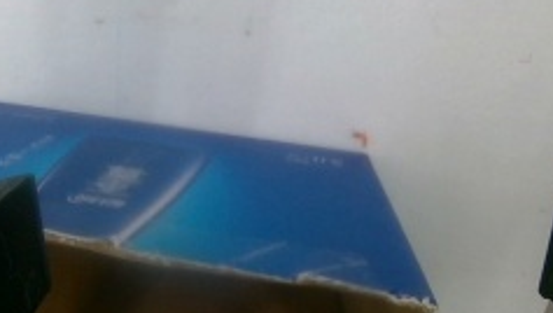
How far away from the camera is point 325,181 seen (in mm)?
257

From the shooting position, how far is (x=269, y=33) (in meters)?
0.298

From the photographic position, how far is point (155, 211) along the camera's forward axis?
192 mm

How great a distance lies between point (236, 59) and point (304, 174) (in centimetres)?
8.6

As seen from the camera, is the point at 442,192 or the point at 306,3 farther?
the point at 442,192

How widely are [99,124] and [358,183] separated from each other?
15.2 cm

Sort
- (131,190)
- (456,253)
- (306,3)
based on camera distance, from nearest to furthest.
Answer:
(131,190) < (306,3) < (456,253)

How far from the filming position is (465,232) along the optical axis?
33.4 cm

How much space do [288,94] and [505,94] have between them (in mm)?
127

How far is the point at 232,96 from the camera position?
30.9cm

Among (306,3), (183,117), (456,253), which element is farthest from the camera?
(456,253)

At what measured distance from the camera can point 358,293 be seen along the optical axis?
163mm

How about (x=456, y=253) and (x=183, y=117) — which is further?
(x=456, y=253)

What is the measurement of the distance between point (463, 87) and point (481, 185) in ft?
0.211

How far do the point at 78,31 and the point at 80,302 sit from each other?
158 mm

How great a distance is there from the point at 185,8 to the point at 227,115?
67 mm

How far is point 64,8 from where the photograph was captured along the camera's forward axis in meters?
0.294

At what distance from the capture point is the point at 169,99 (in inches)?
12.20

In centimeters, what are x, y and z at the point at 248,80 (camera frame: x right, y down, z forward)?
(-1.7, -4.5, 30.6)

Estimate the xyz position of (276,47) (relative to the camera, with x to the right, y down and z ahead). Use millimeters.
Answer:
(-1, -63, 300)

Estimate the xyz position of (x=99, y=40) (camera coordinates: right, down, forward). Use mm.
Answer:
(-106, -69, 299)

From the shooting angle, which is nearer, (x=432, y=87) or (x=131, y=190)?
(x=131, y=190)

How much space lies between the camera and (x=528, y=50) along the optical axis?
300 mm
